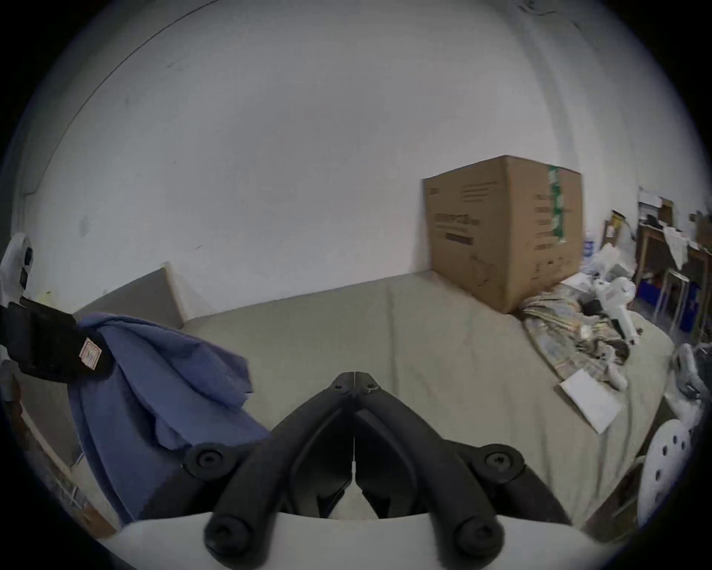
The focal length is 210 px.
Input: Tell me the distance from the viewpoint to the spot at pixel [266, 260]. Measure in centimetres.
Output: about 102.2 centimetres
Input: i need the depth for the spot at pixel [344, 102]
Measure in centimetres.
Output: about 79.9 centimetres
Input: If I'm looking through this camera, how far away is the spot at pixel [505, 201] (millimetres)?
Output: about 484 millimetres
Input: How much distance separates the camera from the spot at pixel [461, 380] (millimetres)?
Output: about 389 millimetres
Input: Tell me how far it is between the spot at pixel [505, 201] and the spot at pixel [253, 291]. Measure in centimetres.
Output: about 118.9 centimetres
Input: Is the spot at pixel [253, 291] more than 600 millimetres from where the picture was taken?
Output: yes
